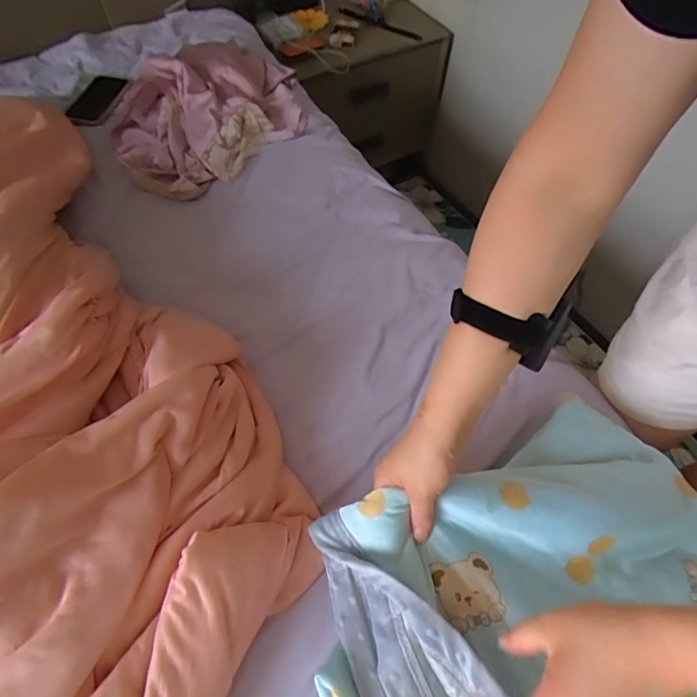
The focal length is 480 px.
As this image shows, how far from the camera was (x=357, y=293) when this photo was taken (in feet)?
2.313

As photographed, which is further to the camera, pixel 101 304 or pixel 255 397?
pixel 255 397

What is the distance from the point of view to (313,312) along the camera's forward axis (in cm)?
68.1

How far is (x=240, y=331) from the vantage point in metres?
0.637

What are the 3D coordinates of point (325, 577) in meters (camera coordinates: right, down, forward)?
(-0.024, 0.237, 0.495)

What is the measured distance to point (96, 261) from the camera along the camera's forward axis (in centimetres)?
61.8

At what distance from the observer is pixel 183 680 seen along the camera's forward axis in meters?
0.404

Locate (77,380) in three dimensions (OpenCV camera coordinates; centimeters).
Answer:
(-27.0, 3.1, 47.7)

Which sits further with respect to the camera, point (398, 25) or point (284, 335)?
point (398, 25)

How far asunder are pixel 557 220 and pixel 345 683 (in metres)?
0.408

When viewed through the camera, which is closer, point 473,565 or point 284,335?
point 473,565

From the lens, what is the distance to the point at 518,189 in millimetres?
344

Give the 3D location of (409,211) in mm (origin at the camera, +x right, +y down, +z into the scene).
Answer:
(102, -228, 799)

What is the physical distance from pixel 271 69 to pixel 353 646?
3.256 feet

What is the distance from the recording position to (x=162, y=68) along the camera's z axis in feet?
2.865

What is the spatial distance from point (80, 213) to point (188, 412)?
0.425m

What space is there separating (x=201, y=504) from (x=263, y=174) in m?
0.577

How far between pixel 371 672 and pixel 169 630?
176 millimetres

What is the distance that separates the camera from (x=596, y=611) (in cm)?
31.6

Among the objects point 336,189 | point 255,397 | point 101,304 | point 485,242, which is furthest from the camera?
point 336,189

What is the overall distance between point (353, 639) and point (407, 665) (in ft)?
0.176

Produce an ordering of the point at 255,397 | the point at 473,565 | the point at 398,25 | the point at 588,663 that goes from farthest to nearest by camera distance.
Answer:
the point at 398,25
the point at 255,397
the point at 473,565
the point at 588,663

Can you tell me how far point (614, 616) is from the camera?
308mm
